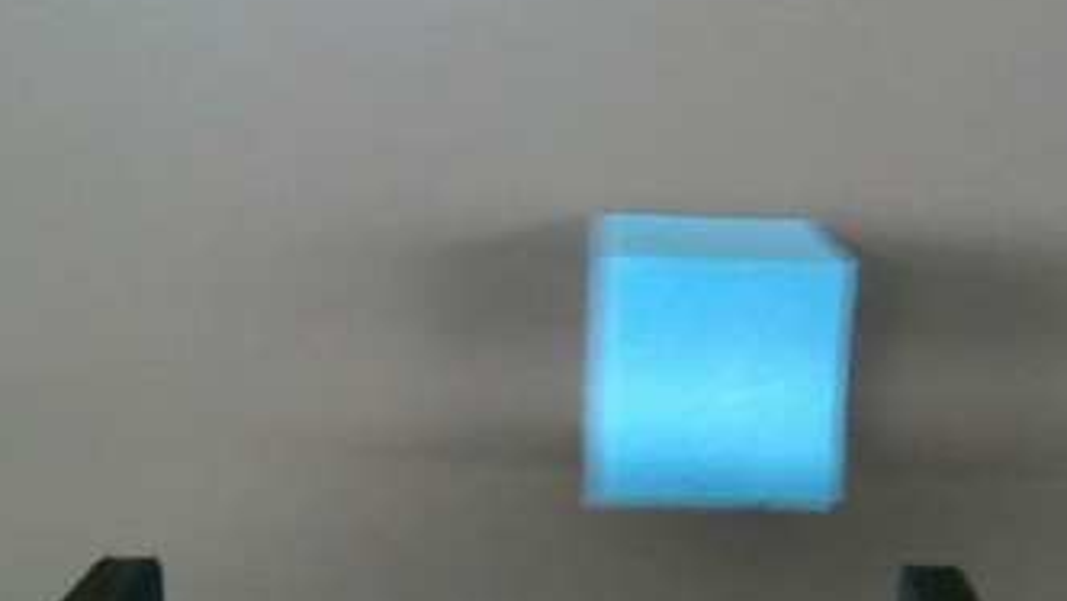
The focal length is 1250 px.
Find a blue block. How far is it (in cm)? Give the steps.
Location: (718, 361)
Endpoints: (587, 359), (851, 367)
Span in the image = √((851 − 587)² + (367 − 359)²) = 264 px
Actual span ≈ 6.1 cm
Depth = focal length × actual span / span in the image = 1250 × 6.1 / 264 = 28.9 cm
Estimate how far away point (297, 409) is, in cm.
36.1
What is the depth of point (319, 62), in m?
0.348
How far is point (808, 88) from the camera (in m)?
0.347
